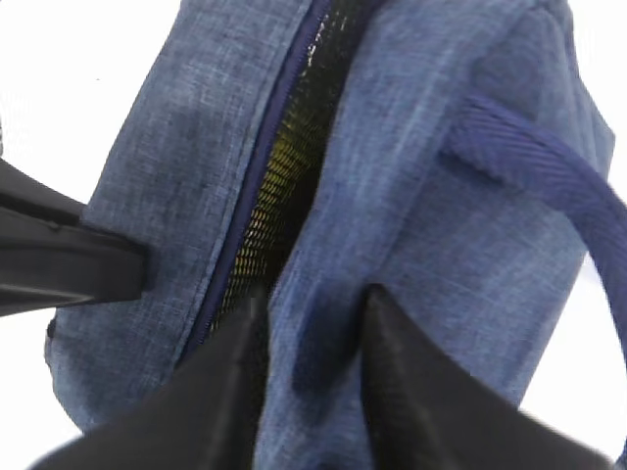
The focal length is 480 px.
### Guess how far pixel 585,362 is from the lens. (Unit: meters) Roughly is fine. Number only.
0.27

### What's the distance between pixel 585,362 and pixel 27,165, in meters? Roughly is fine. Number only.
0.52

### How far is pixel 579,425 from where the picture was taken, in meters? Roughly is fine. Number only.
0.26

### Give me the depth of pixel 248,401. (Unit: meters) Roughly is fine. Number only.
0.09

### Tell me which of pixel 446,363 and pixel 32,89 is more distant from the lens.
pixel 32,89

### I need to know: is pixel 27,165 nearer the camera than pixel 74,329 is?
No

